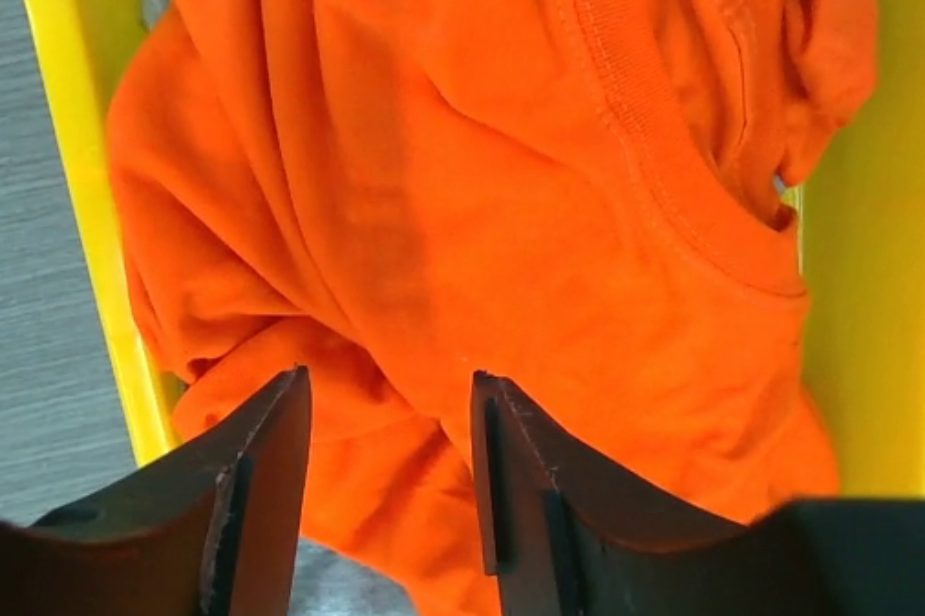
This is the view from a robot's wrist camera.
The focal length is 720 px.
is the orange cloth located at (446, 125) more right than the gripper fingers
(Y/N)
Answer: Y
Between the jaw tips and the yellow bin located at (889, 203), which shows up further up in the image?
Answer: the yellow bin located at (889, 203)
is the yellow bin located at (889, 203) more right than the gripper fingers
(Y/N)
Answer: Y
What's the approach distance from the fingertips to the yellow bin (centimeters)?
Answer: approx. 9 cm
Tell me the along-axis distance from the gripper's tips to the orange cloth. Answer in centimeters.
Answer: approx. 6 cm
